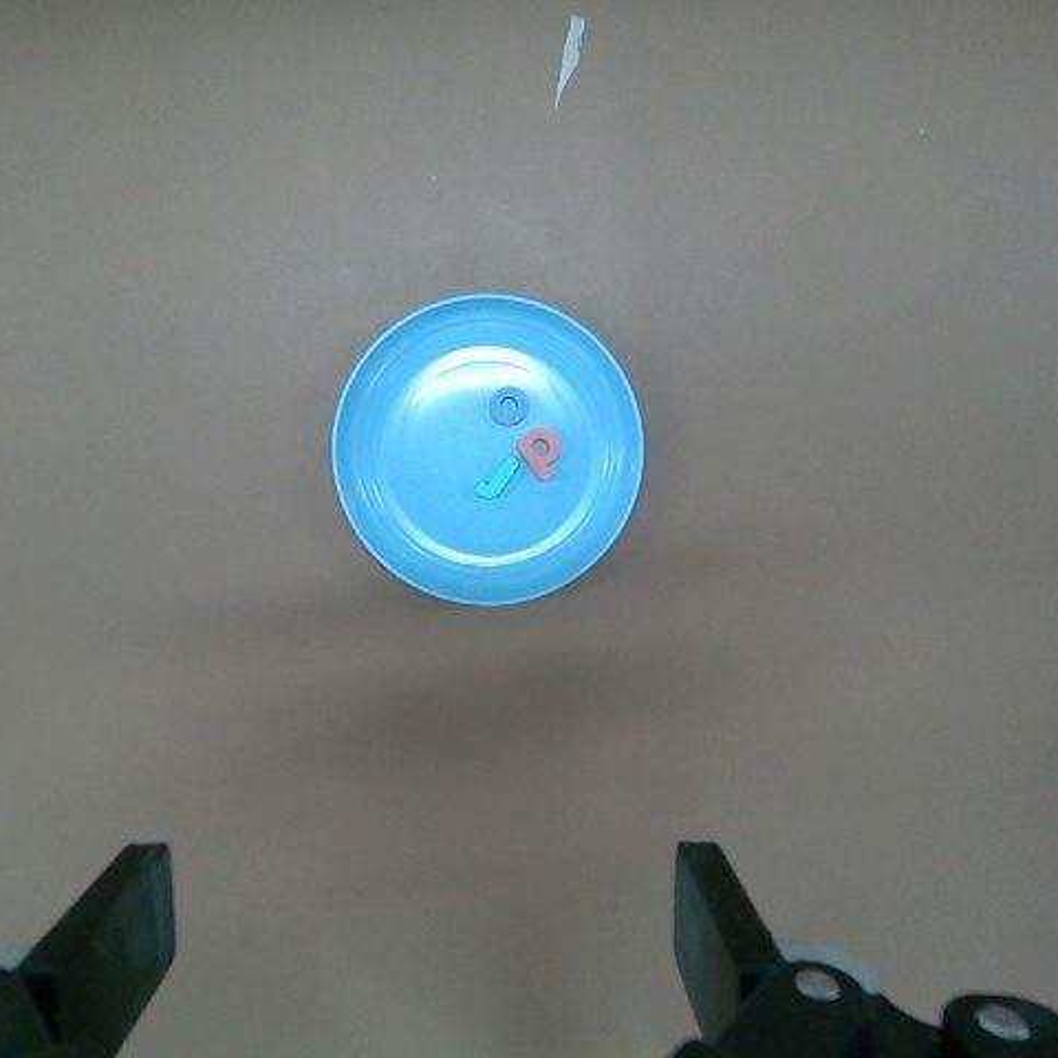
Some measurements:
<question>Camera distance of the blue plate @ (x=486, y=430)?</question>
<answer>557 mm</answer>
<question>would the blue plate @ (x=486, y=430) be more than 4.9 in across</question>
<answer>Yes</answer>
